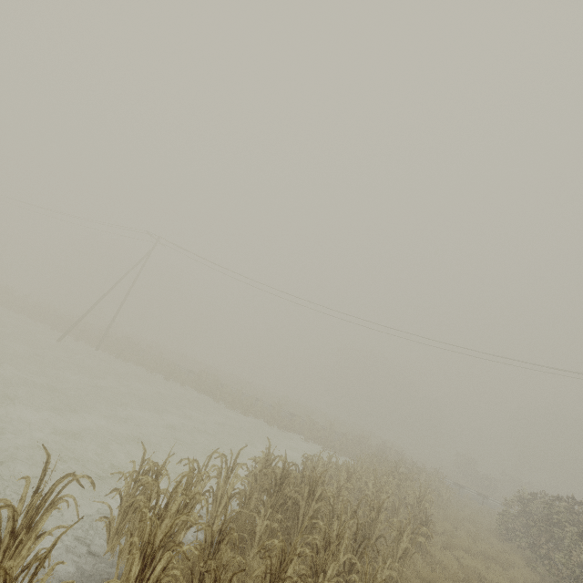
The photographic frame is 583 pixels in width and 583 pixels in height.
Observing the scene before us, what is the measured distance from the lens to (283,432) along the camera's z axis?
2447 centimetres

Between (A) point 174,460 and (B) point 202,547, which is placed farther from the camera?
(A) point 174,460

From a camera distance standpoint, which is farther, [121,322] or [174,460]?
[121,322]

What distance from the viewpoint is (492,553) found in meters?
11.5

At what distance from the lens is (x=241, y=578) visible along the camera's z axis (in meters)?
4.99

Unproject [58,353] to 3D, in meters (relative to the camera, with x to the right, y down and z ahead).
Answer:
(-17.32, 4.64, 21.69)

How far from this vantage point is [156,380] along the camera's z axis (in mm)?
27672

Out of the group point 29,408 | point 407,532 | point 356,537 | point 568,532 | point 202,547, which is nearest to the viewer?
point 202,547

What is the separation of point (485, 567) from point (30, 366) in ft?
72.4

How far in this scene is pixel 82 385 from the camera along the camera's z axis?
1625 centimetres

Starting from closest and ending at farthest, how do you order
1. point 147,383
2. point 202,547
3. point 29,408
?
point 202,547, point 29,408, point 147,383

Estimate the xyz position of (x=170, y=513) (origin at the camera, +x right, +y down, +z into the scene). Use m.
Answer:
(-1.72, 3.17, 4.16)

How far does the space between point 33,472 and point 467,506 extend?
26.3 meters

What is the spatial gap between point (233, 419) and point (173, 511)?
21.5 metres

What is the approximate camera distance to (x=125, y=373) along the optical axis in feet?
81.6

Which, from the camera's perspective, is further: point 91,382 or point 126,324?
point 126,324

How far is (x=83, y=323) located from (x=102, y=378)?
16083mm

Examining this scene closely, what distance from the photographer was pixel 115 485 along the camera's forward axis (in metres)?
7.70

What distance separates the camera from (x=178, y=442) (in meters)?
13.5

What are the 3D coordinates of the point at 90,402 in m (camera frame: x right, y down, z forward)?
(-9.73, 5.36, 14.12)
